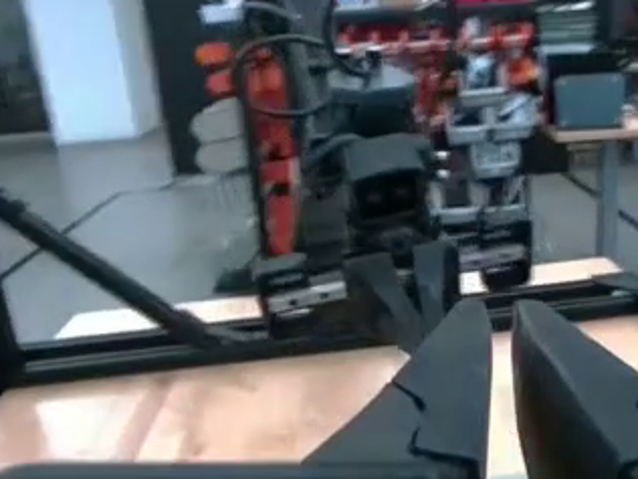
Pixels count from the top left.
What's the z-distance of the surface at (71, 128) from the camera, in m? 5.252 m
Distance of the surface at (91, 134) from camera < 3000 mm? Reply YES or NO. NO
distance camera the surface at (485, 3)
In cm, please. 208.8 cm
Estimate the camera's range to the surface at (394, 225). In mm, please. 417 mm
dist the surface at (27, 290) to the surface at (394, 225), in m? 3.185 m
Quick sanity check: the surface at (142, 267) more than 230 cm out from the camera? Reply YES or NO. YES
